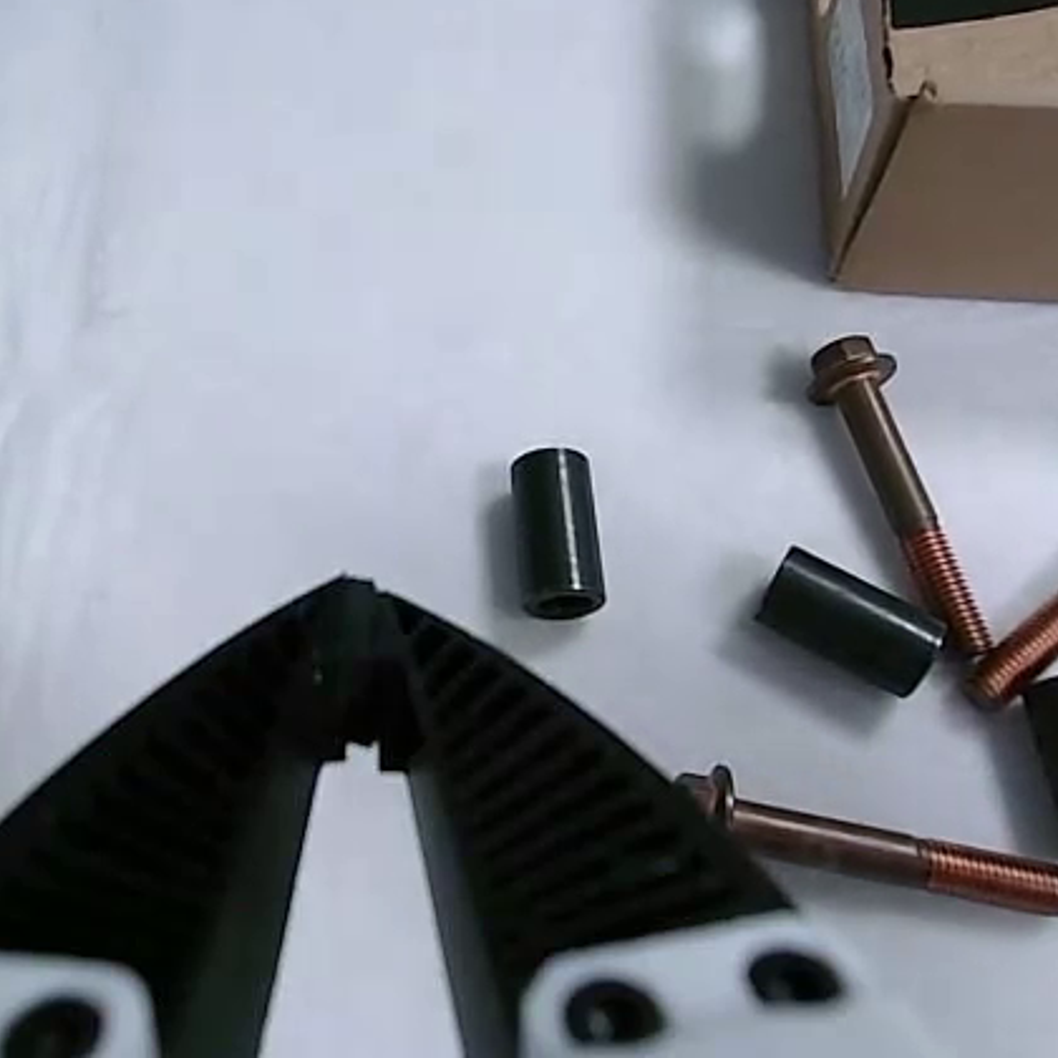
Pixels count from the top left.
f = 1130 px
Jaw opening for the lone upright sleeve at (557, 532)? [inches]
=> Roughly 0.7 in
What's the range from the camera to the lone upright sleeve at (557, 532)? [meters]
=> Roughly 0.247 m
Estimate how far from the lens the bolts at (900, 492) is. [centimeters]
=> Roughly 25.1 cm
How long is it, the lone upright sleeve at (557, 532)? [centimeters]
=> Roughly 3.8 cm
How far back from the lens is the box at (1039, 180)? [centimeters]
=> Roughly 24.7 cm
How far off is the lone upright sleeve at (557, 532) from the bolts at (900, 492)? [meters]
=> Roughly 0.076 m
